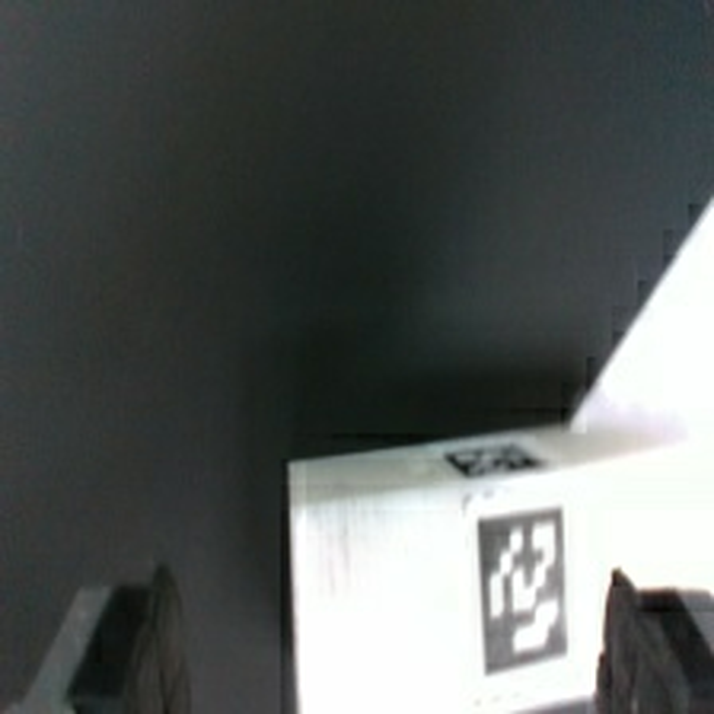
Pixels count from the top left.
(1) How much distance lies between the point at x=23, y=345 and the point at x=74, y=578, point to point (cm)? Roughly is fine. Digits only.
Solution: 3
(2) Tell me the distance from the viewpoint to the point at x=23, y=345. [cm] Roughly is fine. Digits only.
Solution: 12
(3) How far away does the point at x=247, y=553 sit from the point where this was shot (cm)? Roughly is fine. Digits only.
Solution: 13
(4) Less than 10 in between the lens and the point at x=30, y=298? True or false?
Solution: True
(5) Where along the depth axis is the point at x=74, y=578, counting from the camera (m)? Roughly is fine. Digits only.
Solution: 0.12
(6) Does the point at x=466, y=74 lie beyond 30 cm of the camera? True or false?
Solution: False
